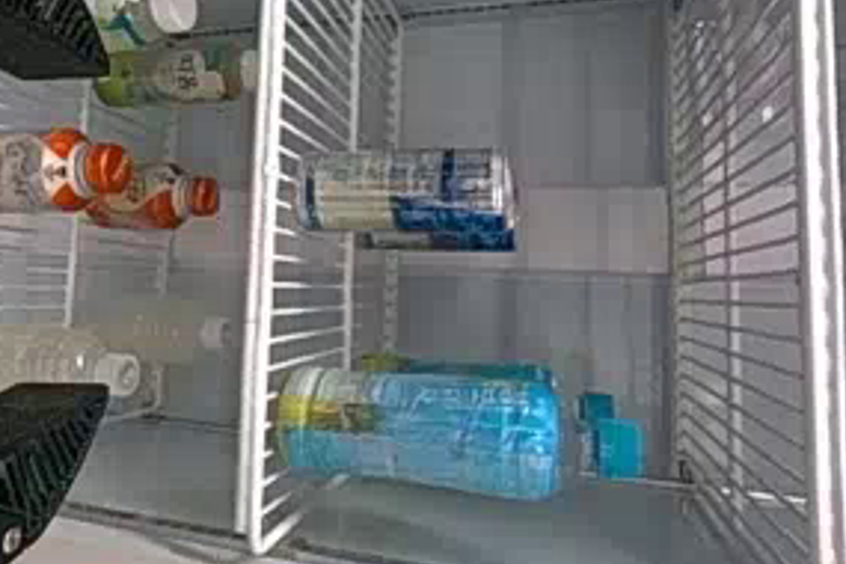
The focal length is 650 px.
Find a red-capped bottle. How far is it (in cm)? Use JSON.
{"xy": [34, 173], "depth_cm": 46.8}
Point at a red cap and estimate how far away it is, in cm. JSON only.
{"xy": [203, 191], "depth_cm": 61.2}
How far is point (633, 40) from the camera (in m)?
0.66
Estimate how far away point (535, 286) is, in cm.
66.4
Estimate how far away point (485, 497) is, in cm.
52.4
